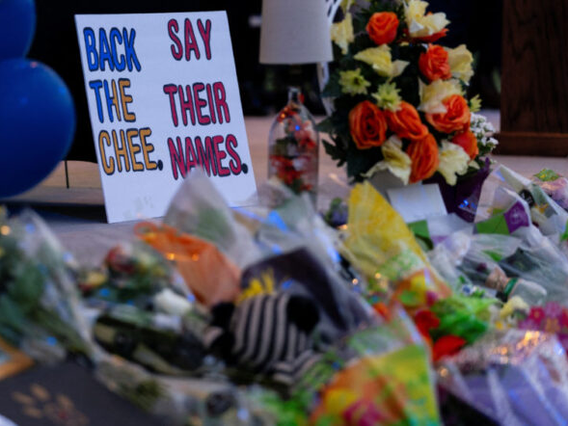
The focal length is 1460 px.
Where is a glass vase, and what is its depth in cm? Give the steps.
Position in the image: (294, 146)
Edge pixels: (291, 87), (297, 193)
Size in the image = √((297 - 291)² + (193 - 87)²) = 106 px
Physical size ≈ 33.7 cm
Depth = focal length · physical size / size in the image = 1460 · 33.7 / 106 = 464.2 cm
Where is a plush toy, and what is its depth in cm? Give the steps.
Position in the image: (265, 334)
Edge pixels: (204, 332), (311, 335)
Size in the image = √((311 - 204)² + (335 - 332)²) = 107 px
Physical size ≈ 22.7 cm
Depth = focal length · physical size / size in the image = 1460 · 22.7 / 107 = 309.7 cm
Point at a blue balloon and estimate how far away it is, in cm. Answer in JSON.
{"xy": [13, 126], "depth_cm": 364.0}
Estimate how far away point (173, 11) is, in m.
5.344
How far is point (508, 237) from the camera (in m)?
4.149
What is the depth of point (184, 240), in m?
3.318
